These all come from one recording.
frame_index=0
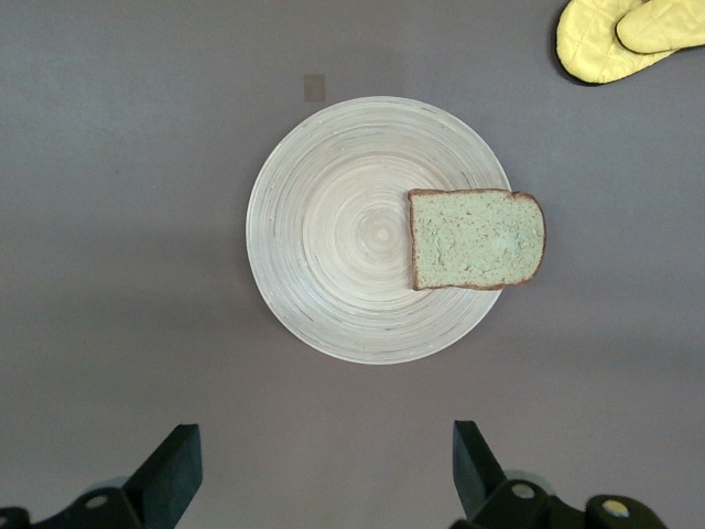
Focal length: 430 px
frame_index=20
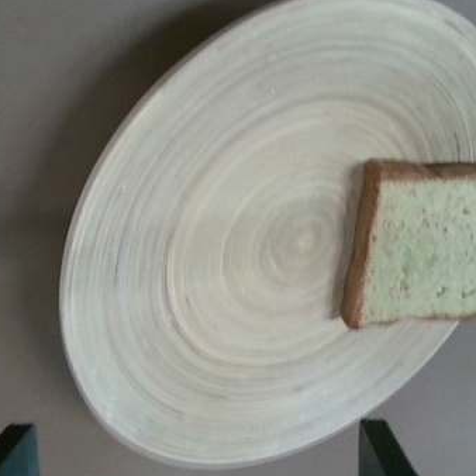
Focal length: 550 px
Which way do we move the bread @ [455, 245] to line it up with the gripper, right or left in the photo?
left
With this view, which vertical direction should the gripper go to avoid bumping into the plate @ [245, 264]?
down
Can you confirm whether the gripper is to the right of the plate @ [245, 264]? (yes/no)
no
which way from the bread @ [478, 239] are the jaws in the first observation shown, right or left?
left
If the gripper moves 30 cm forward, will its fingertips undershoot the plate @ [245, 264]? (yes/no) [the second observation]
no
